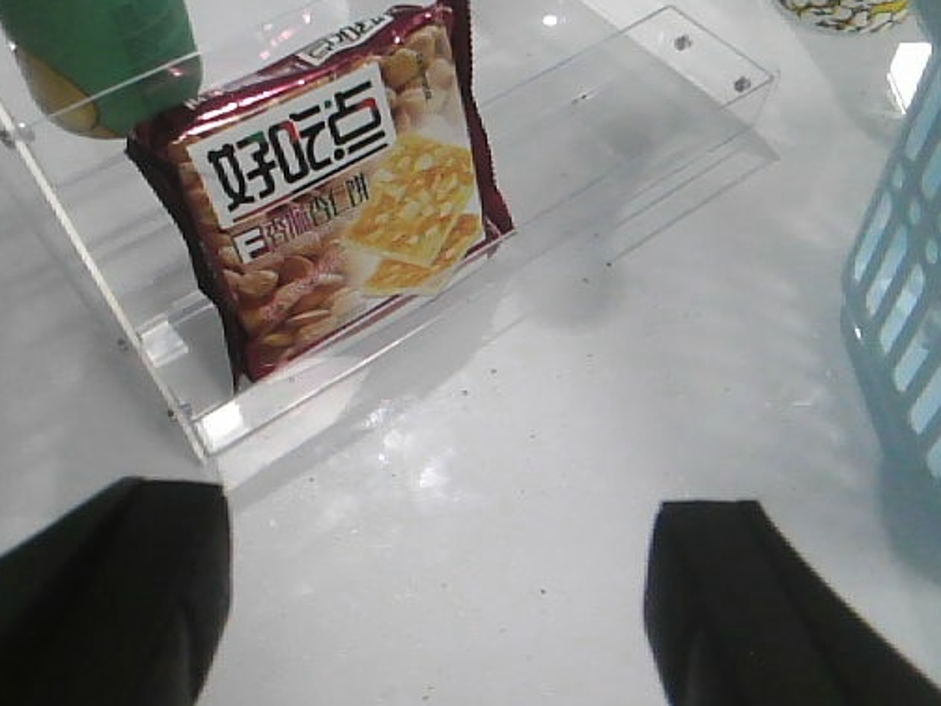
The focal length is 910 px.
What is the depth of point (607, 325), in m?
0.426
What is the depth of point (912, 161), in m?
0.345
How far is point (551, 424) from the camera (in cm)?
39.5
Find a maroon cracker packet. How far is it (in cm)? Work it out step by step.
Position in the image: (325, 185)
Edges: (191, 254), (478, 120)
Span in pixels = √((478 - 191)² + (254 - 120)²) = 317 px
Actual span ≈ 13.2 cm
Depth = focal length · actual span / span in pixels = 910 · 13.2 / 317 = 37.9 cm
